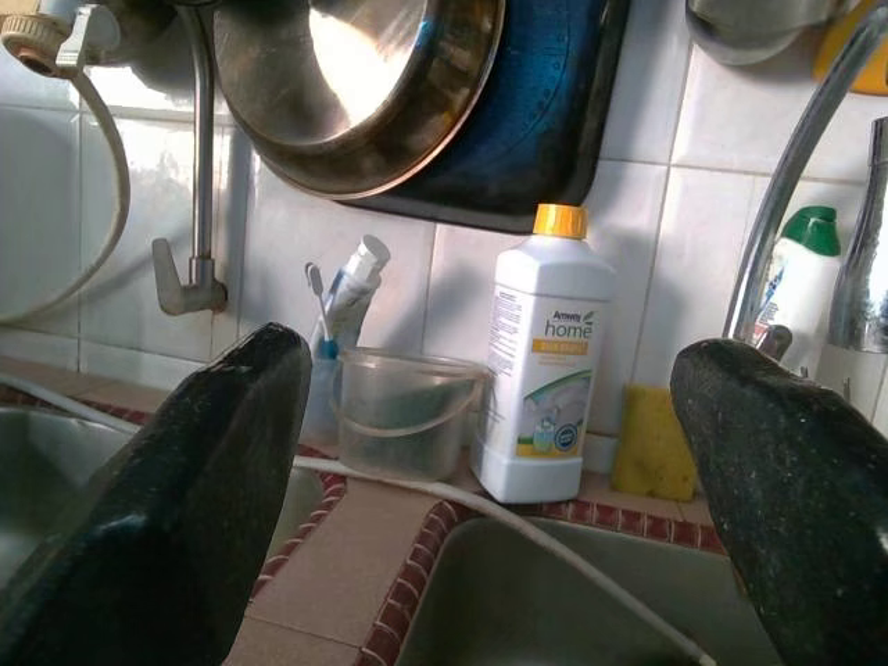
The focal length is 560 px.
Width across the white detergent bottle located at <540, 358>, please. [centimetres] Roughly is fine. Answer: About 8 centimetres, judging by the image.
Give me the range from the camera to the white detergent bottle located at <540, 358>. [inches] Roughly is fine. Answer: Close to 16 inches.
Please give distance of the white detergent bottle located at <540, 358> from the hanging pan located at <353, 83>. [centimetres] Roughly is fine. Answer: It comes to 25 centimetres.
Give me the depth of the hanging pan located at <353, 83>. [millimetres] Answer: Approximately 420 millimetres.
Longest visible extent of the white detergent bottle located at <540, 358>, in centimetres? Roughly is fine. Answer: 23 centimetres or so.
